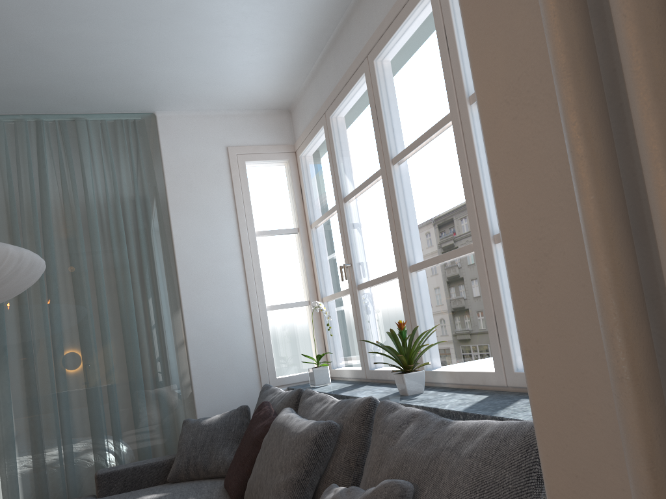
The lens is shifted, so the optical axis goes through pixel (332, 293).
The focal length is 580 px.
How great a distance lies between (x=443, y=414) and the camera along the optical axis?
1.96 m

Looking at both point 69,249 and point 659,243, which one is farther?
point 69,249

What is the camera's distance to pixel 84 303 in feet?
11.9

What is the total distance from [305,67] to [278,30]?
49 cm

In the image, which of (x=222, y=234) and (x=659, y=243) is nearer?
(x=659, y=243)

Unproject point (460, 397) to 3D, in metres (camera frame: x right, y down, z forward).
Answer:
(0.48, 0.39, 2.15)

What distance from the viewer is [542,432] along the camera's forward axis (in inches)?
19.9

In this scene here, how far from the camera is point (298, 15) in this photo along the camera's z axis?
9.86 feet

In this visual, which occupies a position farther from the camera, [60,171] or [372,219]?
[372,219]

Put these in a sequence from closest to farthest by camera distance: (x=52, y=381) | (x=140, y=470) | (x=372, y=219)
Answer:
(x=140, y=470) → (x=52, y=381) → (x=372, y=219)

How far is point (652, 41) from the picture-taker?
32 centimetres

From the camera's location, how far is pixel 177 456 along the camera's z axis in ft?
10.6

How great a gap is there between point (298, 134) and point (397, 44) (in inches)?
1205

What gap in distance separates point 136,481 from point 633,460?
3.31 m

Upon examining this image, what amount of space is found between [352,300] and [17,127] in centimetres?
237

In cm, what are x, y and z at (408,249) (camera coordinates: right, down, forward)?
(249, -144, 1903)

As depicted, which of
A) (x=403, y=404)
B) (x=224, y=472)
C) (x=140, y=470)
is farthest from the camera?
(x=140, y=470)

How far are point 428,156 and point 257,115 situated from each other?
22717 mm

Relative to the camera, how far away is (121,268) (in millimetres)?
3712

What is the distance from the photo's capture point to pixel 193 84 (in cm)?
358

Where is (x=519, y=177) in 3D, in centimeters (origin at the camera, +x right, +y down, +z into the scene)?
(16, -10, 49)

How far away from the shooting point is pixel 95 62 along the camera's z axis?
3.16m

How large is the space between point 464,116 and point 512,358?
3.03 feet
